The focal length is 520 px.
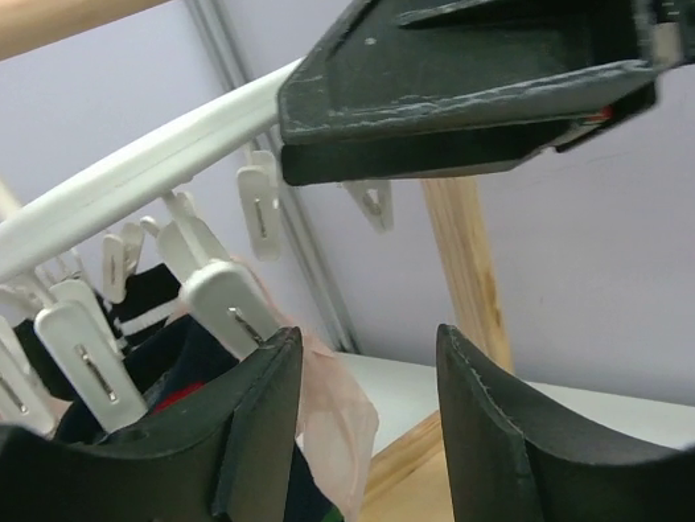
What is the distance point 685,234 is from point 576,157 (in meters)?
0.130

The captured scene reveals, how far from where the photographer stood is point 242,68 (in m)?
0.683

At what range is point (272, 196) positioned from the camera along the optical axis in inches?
6.31

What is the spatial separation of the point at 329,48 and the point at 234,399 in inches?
3.06

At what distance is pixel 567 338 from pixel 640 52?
23.33 inches

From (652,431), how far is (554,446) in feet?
2.013

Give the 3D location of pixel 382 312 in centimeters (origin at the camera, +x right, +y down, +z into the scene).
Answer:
(5.6, 8.1, 81.3)

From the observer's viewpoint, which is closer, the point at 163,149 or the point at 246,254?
the point at 163,149

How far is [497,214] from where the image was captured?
60.5 cm

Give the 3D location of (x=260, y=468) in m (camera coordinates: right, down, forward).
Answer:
(-0.016, 0.039, 0.096)

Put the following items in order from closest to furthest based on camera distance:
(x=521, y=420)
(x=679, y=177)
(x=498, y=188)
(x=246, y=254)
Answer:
(x=521, y=420)
(x=679, y=177)
(x=498, y=188)
(x=246, y=254)

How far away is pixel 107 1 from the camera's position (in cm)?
24.5

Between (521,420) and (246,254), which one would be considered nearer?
(521,420)

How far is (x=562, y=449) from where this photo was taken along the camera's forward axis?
6.1cm

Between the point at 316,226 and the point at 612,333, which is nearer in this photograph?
the point at 612,333

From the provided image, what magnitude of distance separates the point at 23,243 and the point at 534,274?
0.583m

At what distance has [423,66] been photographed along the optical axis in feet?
0.386

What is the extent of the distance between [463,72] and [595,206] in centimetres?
47.7

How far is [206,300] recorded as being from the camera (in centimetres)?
13.5

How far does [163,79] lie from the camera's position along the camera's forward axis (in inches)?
24.90

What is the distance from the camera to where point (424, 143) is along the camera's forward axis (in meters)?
0.163

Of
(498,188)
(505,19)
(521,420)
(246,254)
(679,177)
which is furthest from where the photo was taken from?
(246,254)

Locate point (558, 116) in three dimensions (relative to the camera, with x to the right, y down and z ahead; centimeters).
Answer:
(4.9, -3.4, 11.9)
